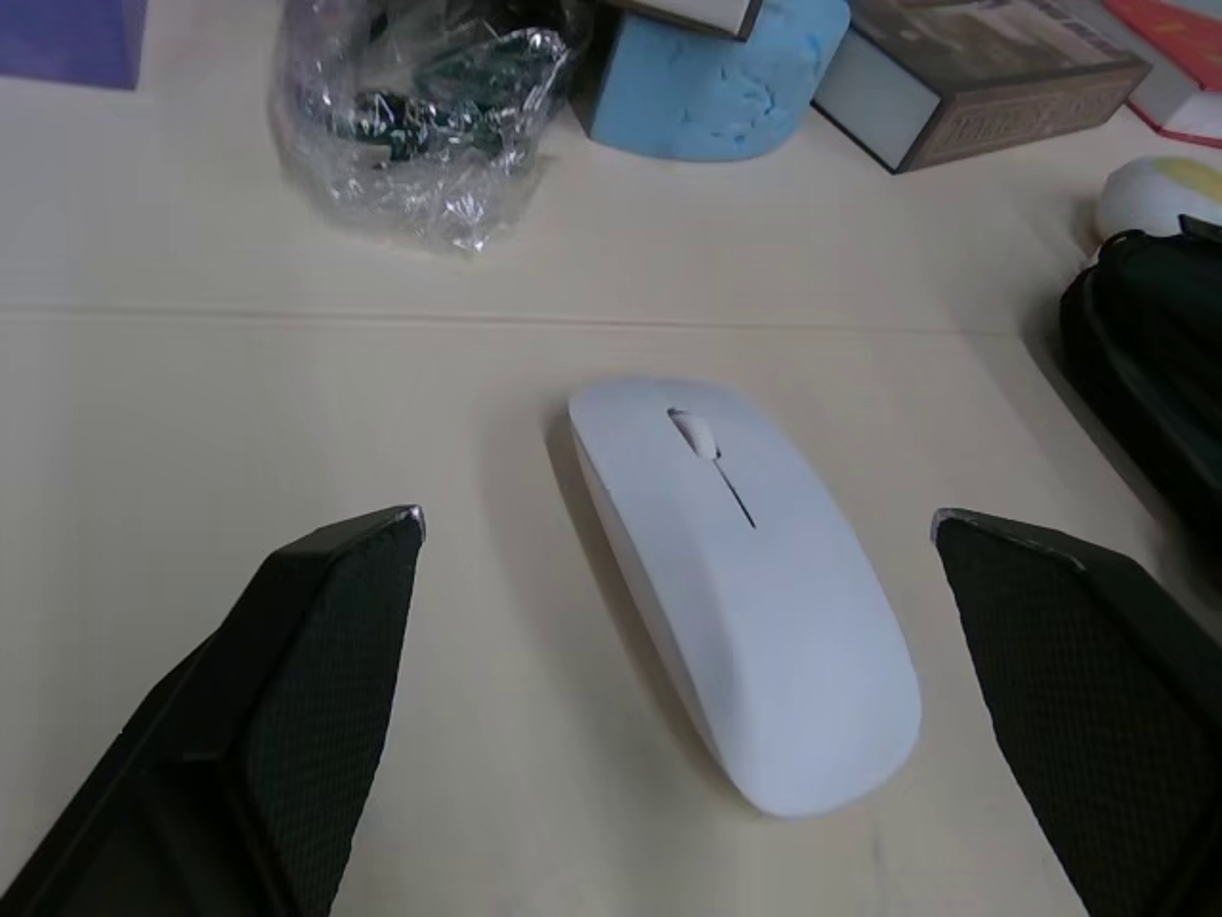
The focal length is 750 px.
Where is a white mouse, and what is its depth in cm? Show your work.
Position in the image: (757, 593)
Edge pixels: (653, 378), (856, 798)
Size in the image = √((856 − 653)² + (798 − 378)²) = 466 px
Physical size ≈ 11.5 cm
Depth = focal length × physical size / size in the image = 750 × 11.5 / 466 = 18.5 cm
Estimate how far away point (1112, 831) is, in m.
0.067
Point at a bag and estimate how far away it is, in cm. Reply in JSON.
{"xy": [1142, 310], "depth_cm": 27.9}
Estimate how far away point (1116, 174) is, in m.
0.391
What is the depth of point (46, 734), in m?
0.129
